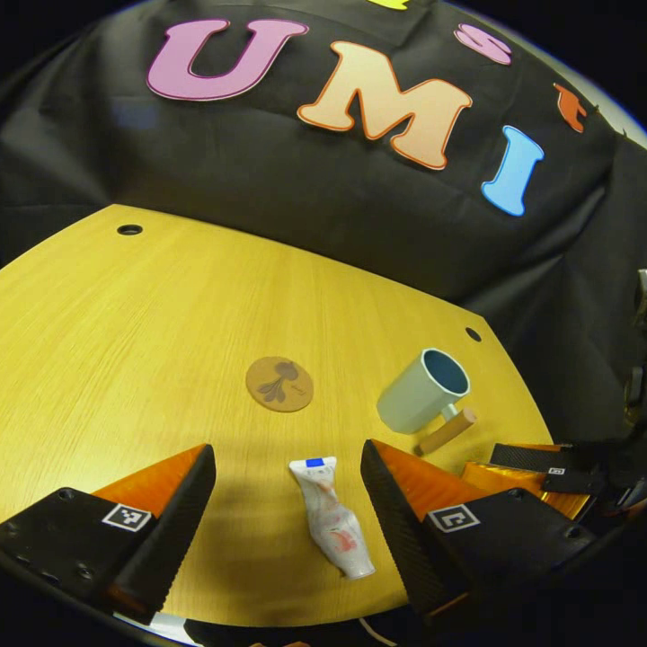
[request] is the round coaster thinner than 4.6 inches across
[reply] Yes.
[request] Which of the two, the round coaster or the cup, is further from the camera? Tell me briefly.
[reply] I think the round coaster.
